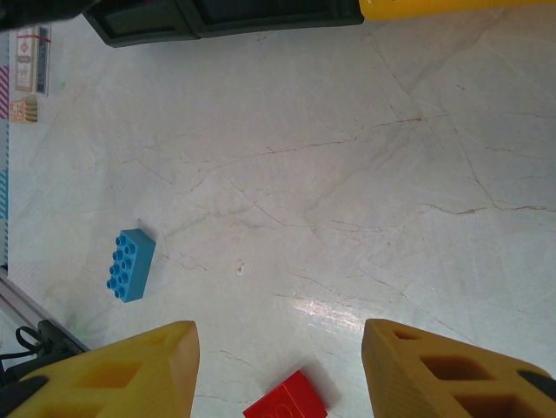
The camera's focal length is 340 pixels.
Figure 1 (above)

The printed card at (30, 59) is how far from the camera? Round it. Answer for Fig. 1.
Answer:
17 in
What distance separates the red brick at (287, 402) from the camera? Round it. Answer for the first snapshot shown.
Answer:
8 in
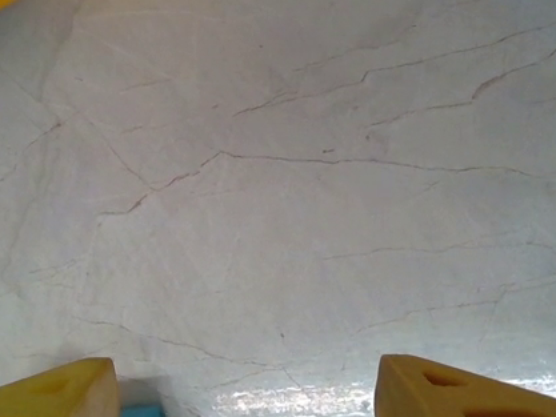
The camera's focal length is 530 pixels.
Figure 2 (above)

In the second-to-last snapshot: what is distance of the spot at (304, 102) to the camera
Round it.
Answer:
9 in
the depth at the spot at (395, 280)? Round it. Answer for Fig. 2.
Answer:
7 in
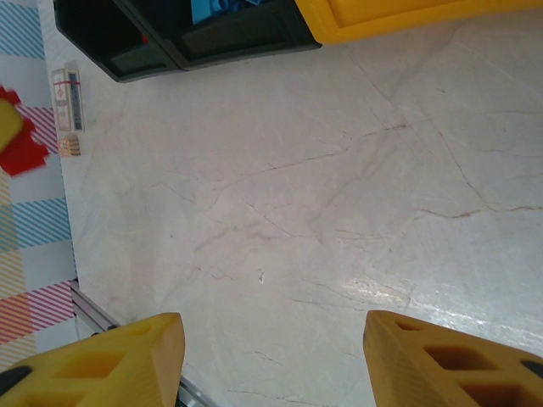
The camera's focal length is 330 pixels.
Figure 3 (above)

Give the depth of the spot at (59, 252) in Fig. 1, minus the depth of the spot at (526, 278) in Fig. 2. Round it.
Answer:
11 in
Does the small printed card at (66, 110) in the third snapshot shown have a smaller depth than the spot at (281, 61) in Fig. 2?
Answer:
No
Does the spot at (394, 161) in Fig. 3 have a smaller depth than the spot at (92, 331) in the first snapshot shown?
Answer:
Yes
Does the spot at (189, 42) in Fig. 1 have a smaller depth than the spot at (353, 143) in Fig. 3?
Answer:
No
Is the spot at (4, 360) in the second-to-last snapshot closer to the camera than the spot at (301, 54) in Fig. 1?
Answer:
No
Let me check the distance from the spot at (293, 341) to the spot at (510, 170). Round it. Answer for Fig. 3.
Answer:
7 in
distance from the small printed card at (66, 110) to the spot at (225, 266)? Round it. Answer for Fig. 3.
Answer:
14 in
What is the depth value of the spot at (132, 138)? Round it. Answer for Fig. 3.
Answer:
15 in
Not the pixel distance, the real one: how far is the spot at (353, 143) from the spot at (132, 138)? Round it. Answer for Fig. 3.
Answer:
11 in
